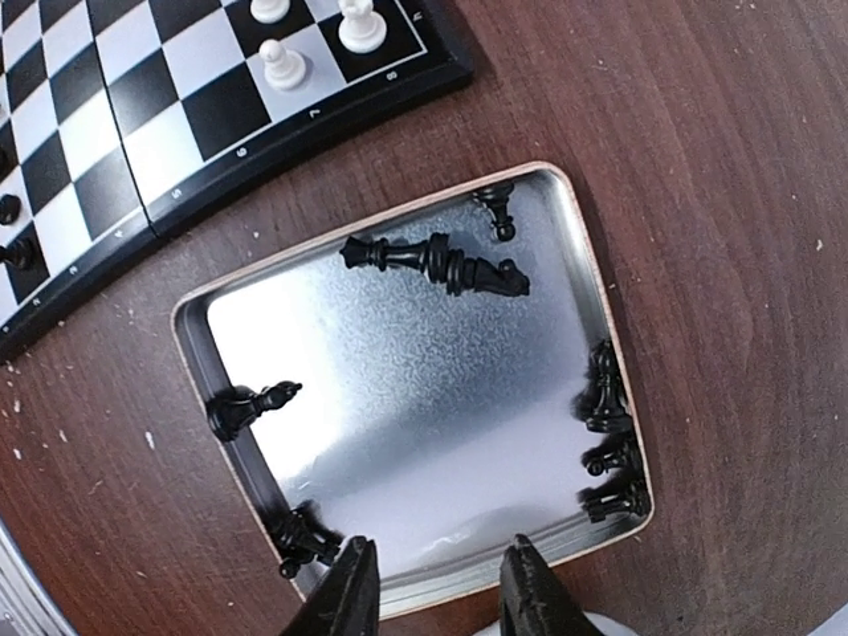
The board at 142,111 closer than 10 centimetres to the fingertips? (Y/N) N.
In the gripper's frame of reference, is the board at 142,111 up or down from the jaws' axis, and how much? Up 10.5 centimetres.
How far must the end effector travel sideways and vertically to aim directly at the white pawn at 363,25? Left 2.6 centimetres, then up 12.7 centimetres.
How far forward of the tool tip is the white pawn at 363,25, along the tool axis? 10.6 centimetres.
